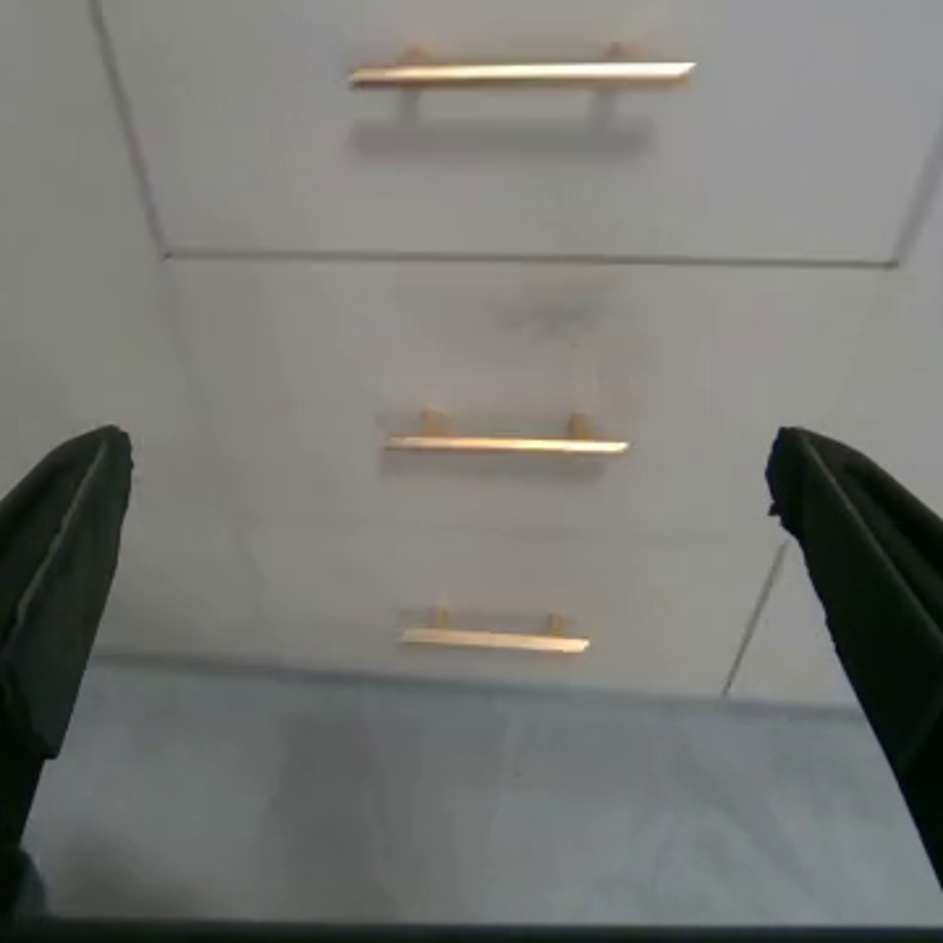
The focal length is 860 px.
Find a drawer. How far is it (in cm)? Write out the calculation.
Pixel: (753, 161)
Edge pixels: (137, 130), (936, 130)
Size in the image = 936 − 137 = 799 px
Actual size ≈ 34.9 cm
Depth = focal length × actual size / size in the image = 860 × 34.9 / 799 = 37.6 cm
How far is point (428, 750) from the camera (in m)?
0.768
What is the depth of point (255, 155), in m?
0.401
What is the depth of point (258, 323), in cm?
47.1
